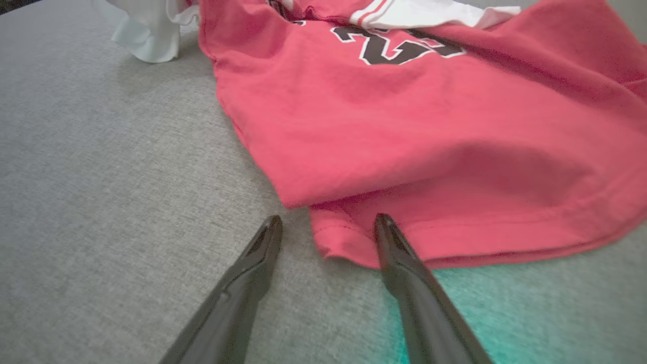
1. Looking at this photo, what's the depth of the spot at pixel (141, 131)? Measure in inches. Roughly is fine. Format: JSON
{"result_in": 5}
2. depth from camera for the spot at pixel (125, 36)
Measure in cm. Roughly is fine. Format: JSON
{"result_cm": 16}
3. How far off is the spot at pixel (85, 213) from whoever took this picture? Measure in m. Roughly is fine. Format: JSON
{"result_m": 0.11}
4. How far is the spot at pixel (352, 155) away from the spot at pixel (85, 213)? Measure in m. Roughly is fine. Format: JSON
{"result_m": 0.13}
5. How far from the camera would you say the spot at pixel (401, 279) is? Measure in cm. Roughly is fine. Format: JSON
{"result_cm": 8}
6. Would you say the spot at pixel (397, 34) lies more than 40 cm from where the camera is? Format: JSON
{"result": false}
